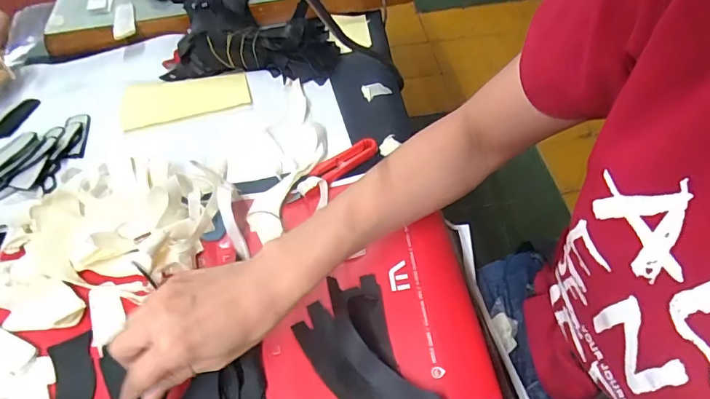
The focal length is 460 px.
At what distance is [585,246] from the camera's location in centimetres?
27.6

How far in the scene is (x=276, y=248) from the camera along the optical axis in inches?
13.60

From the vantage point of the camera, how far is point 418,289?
1.310 ft

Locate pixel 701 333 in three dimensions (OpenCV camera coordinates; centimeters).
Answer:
(16.6, 6.4, 22.2)

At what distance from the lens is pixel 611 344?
284 mm

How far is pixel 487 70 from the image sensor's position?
5.971ft

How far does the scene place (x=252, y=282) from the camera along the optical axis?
0.32 metres

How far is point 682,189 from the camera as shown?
21.9 cm

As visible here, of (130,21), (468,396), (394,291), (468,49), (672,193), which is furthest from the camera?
(468,49)

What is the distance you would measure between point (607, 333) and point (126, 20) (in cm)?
70.6

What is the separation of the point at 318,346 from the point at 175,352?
12.2cm

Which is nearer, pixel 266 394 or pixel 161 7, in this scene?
pixel 266 394

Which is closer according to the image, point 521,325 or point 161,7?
point 521,325

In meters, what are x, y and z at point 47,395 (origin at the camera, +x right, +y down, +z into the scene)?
(-0.245, 0.156, 0.369)

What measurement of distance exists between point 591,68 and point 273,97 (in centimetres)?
38.0

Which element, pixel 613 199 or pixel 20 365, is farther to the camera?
pixel 20 365

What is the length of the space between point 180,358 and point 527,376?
0.33 meters

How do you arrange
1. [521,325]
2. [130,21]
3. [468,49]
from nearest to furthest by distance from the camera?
[521,325] < [130,21] < [468,49]

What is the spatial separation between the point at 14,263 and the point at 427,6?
1.74m

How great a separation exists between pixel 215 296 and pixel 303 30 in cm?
36.1

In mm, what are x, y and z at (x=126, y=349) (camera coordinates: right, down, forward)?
(-151, 100, 308)

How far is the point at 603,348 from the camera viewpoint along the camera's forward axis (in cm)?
29.5

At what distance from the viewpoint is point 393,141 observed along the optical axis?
51.6 centimetres
